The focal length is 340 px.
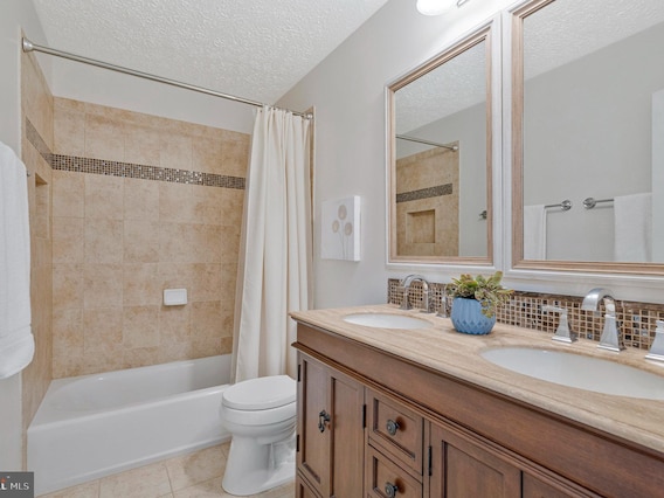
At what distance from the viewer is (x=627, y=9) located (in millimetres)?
971

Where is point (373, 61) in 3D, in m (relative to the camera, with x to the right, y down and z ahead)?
(0.23, -1.04, 1.86)

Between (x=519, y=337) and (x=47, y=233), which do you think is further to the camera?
(x=47, y=233)

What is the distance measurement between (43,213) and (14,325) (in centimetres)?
121

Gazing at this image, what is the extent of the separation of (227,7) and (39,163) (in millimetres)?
1361

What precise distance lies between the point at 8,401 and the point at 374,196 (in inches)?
76.0

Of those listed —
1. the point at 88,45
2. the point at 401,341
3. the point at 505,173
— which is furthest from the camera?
the point at 88,45

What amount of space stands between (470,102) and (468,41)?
0.24m

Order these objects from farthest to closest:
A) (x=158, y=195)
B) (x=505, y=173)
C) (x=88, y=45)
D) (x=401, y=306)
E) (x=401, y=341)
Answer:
(x=158, y=195) > (x=88, y=45) > (x=401, y=306) > (x=505, y=173) > (x=401, y=341)

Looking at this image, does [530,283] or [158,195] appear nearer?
[530,283]

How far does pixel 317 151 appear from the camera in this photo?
93.6 inches

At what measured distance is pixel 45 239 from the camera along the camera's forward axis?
6.79 ft

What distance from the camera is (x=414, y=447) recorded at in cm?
88

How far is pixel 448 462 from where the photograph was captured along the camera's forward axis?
2.59ft

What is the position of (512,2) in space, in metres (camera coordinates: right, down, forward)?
(0.64, -0.88, 1.21)

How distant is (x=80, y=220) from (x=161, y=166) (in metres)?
0.68

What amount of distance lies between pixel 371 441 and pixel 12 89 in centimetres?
205

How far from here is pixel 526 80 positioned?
46.4 inches

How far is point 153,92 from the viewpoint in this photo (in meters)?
2.59

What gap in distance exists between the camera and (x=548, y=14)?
1.13 m

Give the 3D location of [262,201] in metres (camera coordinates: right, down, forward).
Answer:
(-0.46, -0.31, 2.22)

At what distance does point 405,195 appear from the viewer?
1679 millimetres
